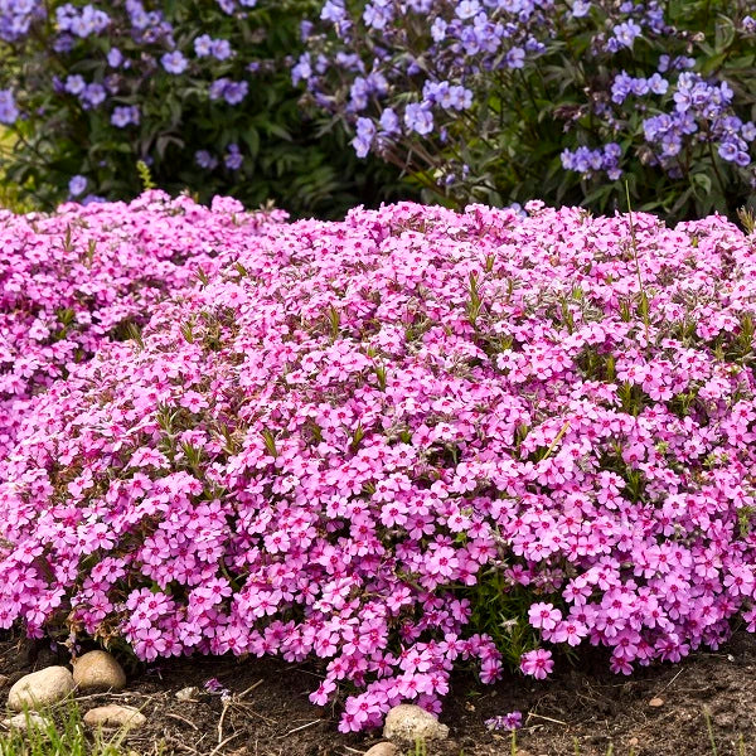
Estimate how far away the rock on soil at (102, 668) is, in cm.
335.7
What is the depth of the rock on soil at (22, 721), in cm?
320.5
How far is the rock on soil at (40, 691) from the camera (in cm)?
333.4
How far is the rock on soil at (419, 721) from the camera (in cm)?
299.6
